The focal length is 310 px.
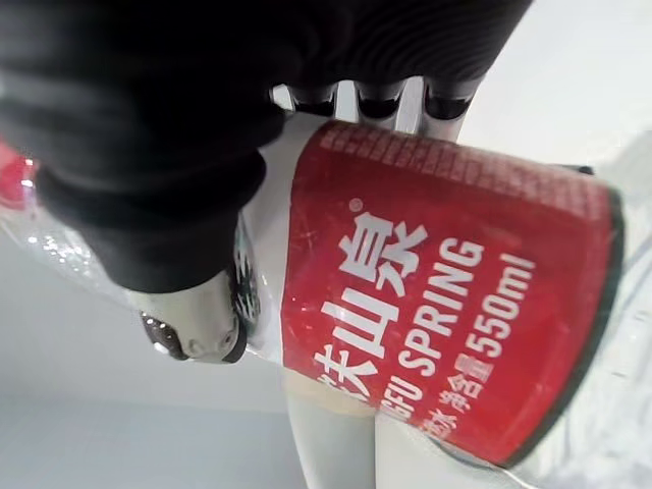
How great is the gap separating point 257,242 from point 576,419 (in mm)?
81

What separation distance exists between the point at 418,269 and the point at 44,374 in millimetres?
1363

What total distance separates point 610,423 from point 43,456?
138.8 cm

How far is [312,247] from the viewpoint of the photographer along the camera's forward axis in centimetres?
7.4

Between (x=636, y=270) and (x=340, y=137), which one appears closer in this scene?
(x=636, y=270)

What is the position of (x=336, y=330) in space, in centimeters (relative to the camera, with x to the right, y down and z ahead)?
(0.5, 1.9, 7.8)

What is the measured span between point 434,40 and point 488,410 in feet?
0.27

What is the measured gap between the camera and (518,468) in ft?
0.24

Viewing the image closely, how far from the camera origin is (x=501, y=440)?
73 millimetres

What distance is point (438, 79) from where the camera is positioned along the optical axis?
0.252 feet

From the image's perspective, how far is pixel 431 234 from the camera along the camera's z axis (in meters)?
0.07

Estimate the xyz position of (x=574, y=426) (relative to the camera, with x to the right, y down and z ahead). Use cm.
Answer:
(5.4, 3.6, 6.4)

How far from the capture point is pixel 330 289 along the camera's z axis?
7.5cm

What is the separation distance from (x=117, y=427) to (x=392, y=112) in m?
1.31

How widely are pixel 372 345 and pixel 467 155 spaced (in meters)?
0.05

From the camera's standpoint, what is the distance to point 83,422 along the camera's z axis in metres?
1.02

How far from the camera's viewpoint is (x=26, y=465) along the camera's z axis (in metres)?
0.91

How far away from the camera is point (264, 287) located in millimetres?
83

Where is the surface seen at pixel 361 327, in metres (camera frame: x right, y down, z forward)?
(0.011, 0.018, 0.076)

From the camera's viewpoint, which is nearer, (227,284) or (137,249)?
(137,249)

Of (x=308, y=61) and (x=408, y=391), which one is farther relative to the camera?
(x=408, y=391)
